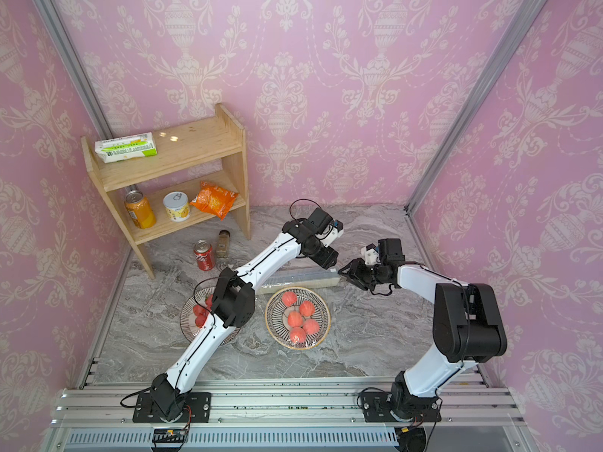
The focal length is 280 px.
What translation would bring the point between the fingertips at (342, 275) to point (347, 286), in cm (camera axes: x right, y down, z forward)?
2.5, 4.1, 2.6
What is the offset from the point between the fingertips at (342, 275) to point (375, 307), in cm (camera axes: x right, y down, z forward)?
10.3, 10.5, -2.6
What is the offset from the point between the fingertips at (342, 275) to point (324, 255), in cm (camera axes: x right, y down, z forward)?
-8.6, -7.7, -10.2
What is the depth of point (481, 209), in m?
0.881
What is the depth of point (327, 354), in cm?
84.1
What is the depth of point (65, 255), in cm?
78.9
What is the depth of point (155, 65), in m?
0.824
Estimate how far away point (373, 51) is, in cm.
78.7
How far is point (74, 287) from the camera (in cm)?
83.4
